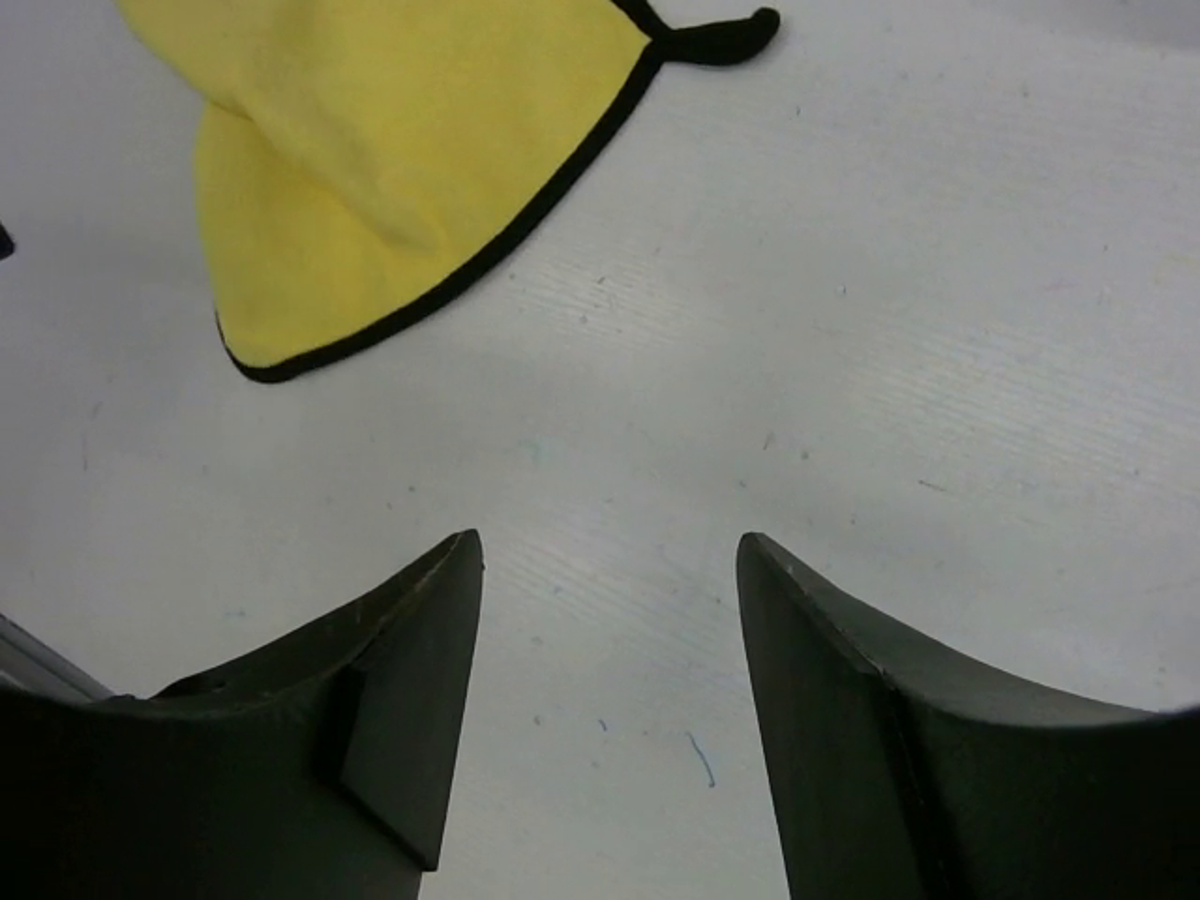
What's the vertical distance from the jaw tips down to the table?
about 0.162 m
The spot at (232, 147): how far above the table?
about 0.018 m
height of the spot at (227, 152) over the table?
about 0.017 m
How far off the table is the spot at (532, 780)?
about 0.000 m
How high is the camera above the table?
about 0.302 m
